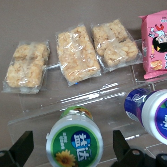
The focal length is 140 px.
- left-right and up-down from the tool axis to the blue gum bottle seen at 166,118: 0.09 m right, 0.02 m up.
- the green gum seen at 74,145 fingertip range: 0.03 m.
